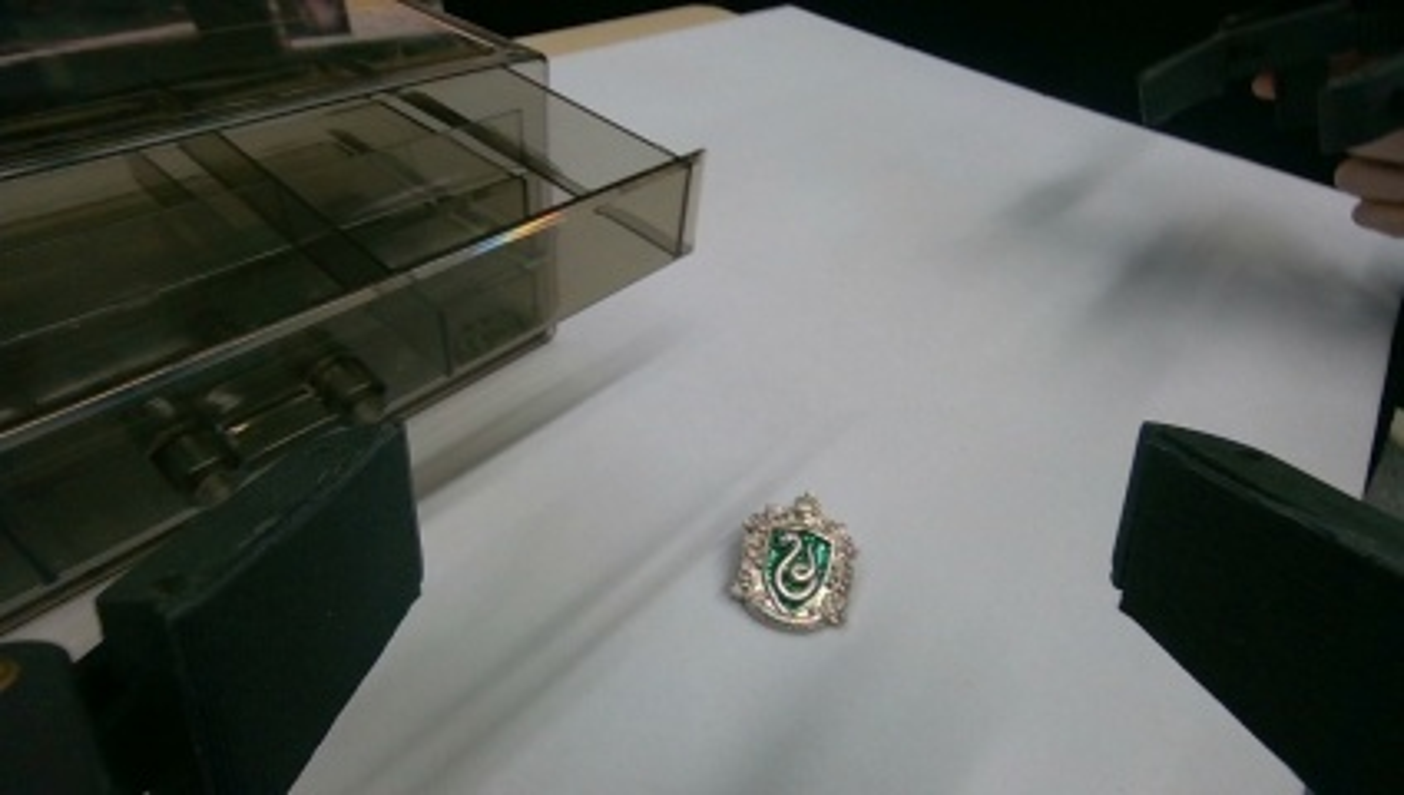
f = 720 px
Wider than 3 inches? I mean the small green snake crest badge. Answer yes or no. no
